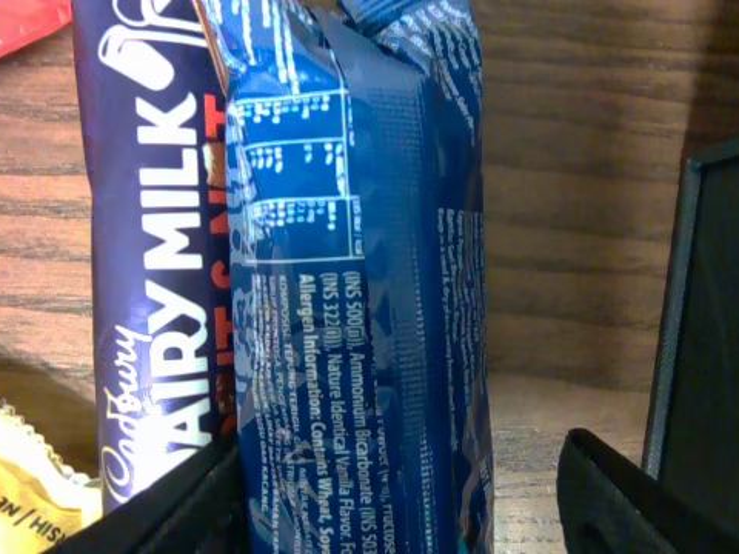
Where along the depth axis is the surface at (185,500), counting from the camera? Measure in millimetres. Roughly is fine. about 69 millimeters
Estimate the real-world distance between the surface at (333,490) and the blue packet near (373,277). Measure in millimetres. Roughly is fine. about 32 millimeters
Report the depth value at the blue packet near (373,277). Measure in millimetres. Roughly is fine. about 70 millimeters
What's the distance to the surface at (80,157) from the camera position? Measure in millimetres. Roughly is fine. about 115 millimeters
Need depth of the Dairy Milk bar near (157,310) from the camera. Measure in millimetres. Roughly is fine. about 94 millimeters
